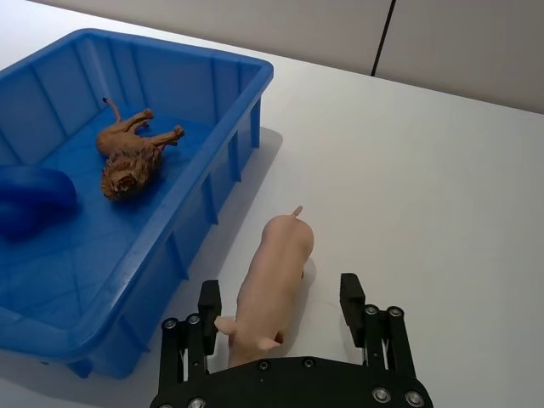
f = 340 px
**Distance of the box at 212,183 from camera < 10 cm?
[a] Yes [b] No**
[b] No

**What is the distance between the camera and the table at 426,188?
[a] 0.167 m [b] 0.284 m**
[b] 0.284 m

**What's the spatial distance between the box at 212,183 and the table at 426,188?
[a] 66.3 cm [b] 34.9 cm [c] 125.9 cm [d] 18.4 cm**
[d] 18.4 cm

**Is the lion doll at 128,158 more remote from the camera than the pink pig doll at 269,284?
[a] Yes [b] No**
[a] Yes

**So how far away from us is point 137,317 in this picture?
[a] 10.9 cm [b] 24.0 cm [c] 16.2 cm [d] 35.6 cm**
[c] 16.2 cm

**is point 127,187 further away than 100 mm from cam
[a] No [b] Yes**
[b] Yes

